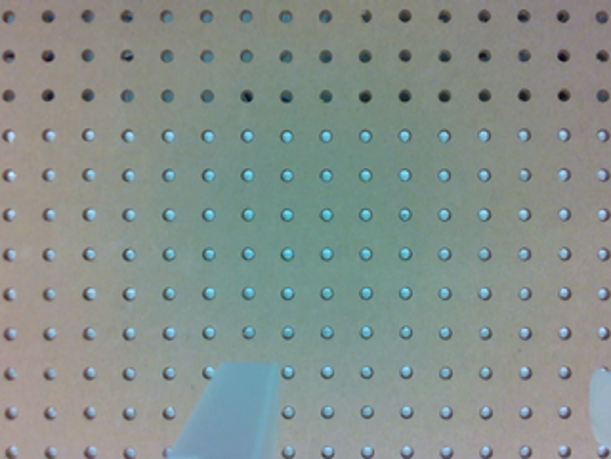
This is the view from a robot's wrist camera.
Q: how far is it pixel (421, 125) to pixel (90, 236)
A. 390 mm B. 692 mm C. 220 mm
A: C
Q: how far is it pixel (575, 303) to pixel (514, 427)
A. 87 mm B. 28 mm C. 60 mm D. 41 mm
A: A
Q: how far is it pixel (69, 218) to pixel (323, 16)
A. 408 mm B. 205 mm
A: B
